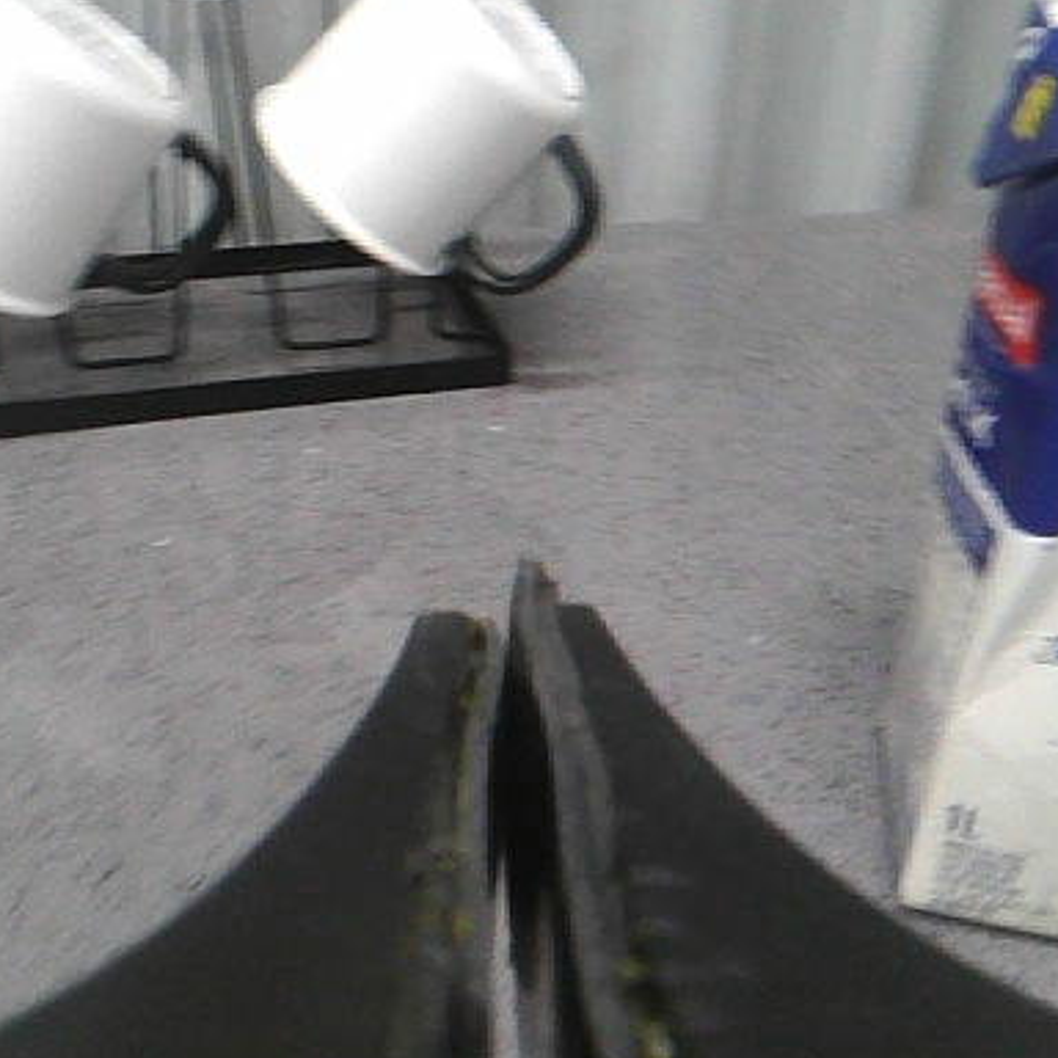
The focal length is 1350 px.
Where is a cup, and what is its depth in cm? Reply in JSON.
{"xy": [436, 86], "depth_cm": 44.9}
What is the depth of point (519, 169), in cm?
48.7
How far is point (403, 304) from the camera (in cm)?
60.2
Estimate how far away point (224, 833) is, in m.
0.340
